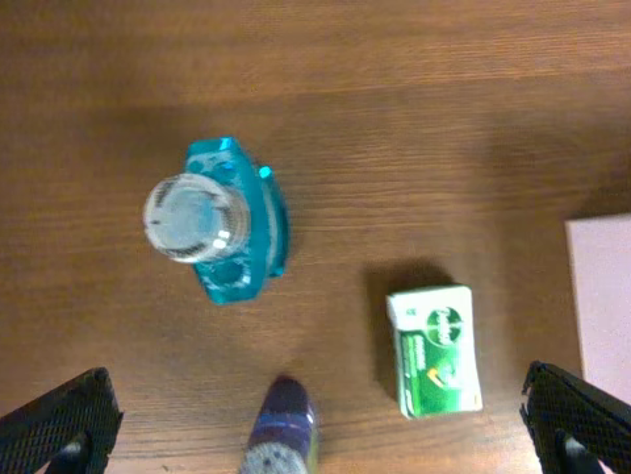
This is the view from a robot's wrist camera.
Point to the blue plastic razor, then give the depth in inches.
No blue plastic razor in view, so I can't say.

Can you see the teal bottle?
yes

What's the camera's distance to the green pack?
11.5 inches

